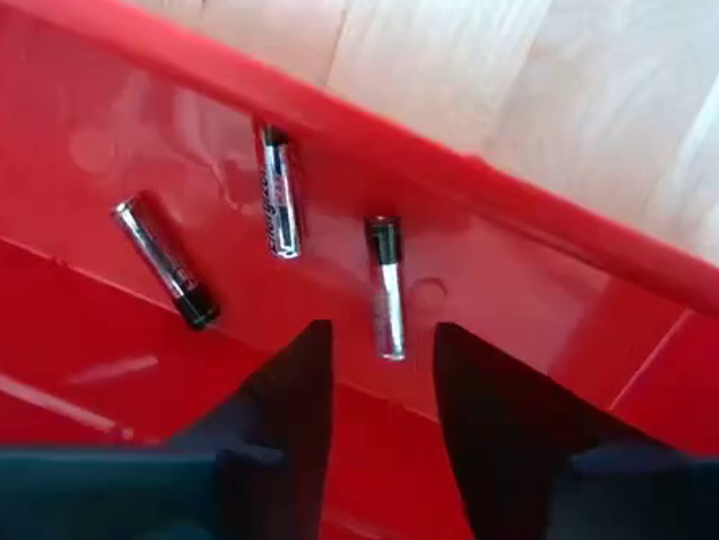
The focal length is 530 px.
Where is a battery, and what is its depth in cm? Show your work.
Position in the image: (190, 295)
Edge pixels: (124, 202), (208, 323)
Size in pixels = sqrt((208 - 124)**2 + (323 - 202)**2) = 147 px
True size ~ 4.2 cm
Depth = focal length * true size / size in pixels = 530 * 4.2 / 147 = 15.1 cm
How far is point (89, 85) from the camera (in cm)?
14.3
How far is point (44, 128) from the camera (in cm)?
14.8
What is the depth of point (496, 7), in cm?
12.8
